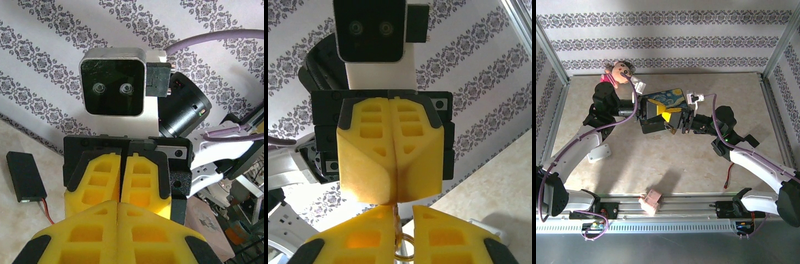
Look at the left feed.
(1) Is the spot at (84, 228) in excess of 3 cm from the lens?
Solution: yes
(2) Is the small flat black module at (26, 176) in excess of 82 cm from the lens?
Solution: no
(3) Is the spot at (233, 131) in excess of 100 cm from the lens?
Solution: no
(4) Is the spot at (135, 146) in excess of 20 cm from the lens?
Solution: no
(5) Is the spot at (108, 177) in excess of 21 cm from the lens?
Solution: no
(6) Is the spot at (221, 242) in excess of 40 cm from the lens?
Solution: yes
